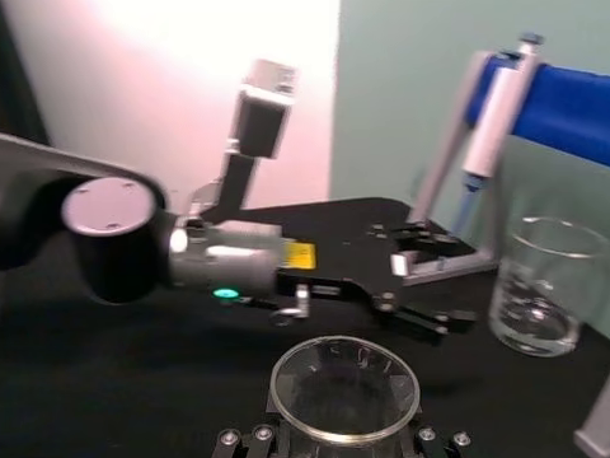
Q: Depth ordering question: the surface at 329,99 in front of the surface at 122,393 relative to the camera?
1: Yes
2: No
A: 2
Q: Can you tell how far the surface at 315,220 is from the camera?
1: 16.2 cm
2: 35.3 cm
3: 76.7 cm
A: 3
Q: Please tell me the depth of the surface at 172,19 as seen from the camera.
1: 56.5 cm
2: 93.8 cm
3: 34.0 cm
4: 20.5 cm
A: 2
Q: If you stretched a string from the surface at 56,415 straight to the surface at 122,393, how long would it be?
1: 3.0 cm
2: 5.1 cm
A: 2
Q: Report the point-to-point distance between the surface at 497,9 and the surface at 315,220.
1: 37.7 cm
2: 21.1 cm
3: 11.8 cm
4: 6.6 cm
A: 1
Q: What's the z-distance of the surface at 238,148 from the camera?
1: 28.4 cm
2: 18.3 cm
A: 1
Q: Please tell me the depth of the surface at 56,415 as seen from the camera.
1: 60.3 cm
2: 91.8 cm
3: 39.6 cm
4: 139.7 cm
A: 3
